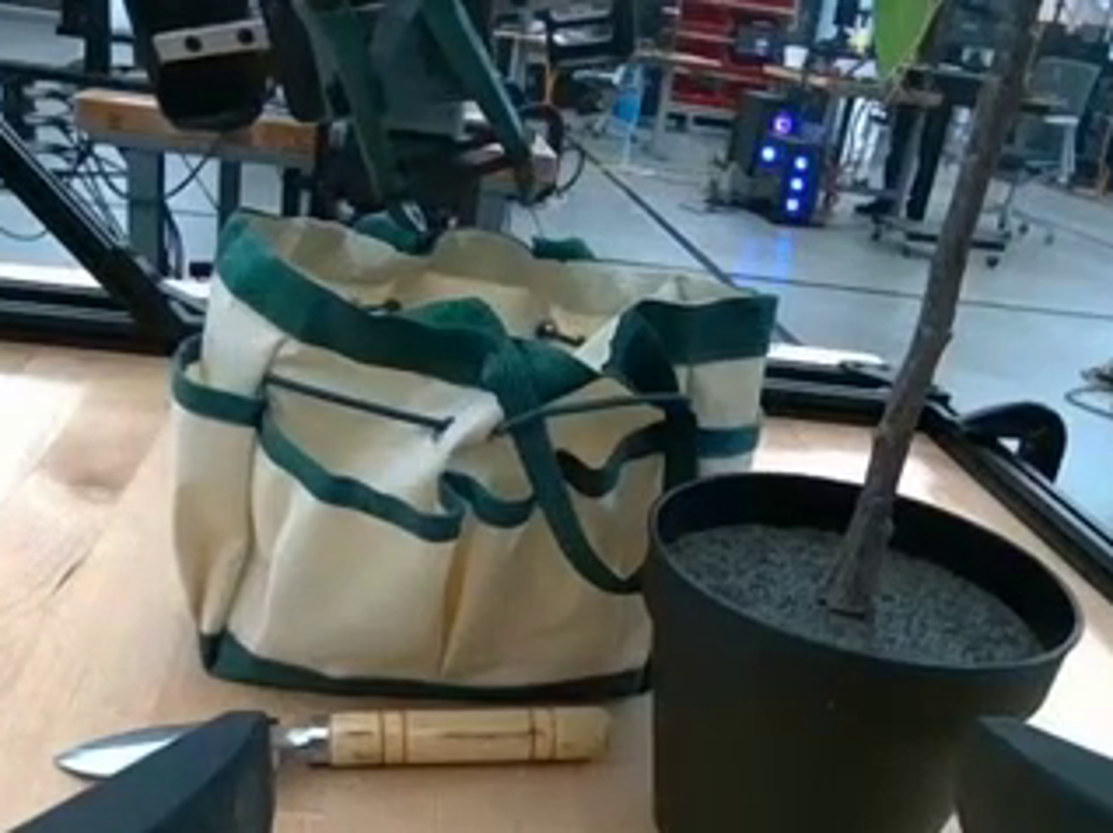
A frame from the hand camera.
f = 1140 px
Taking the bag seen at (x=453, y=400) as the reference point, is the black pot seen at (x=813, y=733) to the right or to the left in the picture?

right

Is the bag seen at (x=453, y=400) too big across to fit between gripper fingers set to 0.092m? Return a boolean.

true

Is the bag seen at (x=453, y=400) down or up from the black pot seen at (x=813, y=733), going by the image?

up

